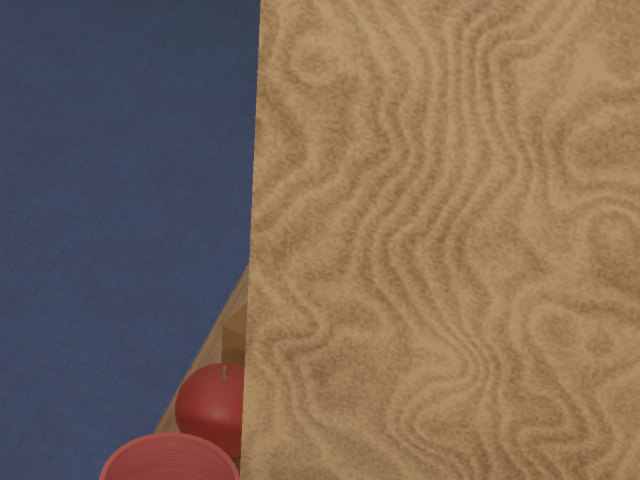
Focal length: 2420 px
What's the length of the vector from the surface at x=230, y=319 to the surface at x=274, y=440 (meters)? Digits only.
0.24

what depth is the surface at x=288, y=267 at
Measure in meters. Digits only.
1.24

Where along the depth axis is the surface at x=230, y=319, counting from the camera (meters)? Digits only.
1.56

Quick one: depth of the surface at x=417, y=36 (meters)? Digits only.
1.12

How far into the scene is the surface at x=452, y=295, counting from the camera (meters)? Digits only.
1.21

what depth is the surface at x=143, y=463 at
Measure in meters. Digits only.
1.43

